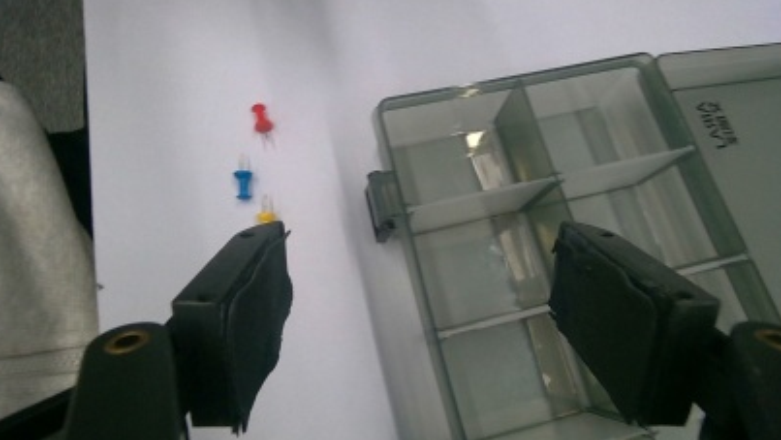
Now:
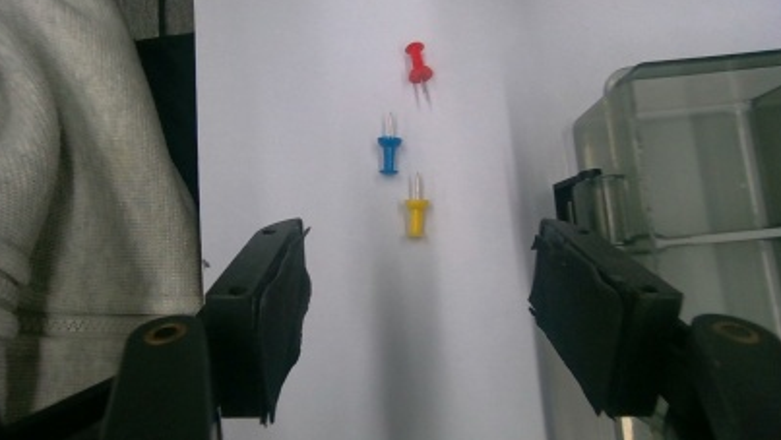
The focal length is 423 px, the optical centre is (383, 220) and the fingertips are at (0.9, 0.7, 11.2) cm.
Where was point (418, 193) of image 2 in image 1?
[269, 212]
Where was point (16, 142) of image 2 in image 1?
out of view
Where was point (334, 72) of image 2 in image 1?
[199, 129]
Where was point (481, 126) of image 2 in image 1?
[313, 159]
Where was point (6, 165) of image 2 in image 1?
out of view
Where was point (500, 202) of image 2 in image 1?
[333, 213]
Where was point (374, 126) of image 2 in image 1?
[232, 165]
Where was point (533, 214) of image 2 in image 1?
[359, 219]
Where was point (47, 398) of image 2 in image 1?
out of view
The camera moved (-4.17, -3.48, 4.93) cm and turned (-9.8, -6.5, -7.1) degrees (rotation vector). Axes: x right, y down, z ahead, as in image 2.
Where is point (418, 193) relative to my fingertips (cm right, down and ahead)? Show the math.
In image 1: (269, 212)
Lens distortion: small
Corrected for the turn = (269, 212) rotated by (9.8, 6.5, 7.1) degrees = (324, 129)
Disparity in x = 324 − 418 = -94 px
Pixels from centre = 324 − 383 = -59 px
Depth = (focal length × move right − pixels from centre × move ahead) ÷ disparity = (423 × (-4.17) − (-59) × 4.93) ÷ (-94) = (-1763.91 − (-290.87)) ÷ (-94) = -1473.04 ÷ (-94) = 15.7 cm
Right of the camera = (x − centre x) × depth ÷ focal length = (418 − 383) × 15.7 ÷ 423 = 1.3 cm
Down from the camera = (y − centre y) × depth ÷ focal length = (193 − 220) × 15.7 ÷ 423 = -1.0 cm
Offset = (right, down, depth) − fingertips = (1.3, -1.0, 15.7) − (0.9, 0.7, 11.2) = (0.4, -1.7, 4.5) cm
Between the fingers? no
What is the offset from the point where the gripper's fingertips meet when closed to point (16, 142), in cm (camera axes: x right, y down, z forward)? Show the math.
In image 1: out of view, so can't triangulate
Depth ≈ 16.5 cm
Right of the camera ≈ -14.5 cm
Down from the camera ≈ -3.1 cm
Offset = (right, down, depth) − fingertips = (-14.5, -3.1, 16.5) − (0.9, 0.7, 11.2) = (-15.4, -3.8, 5.3) cm
Between the fingers? no
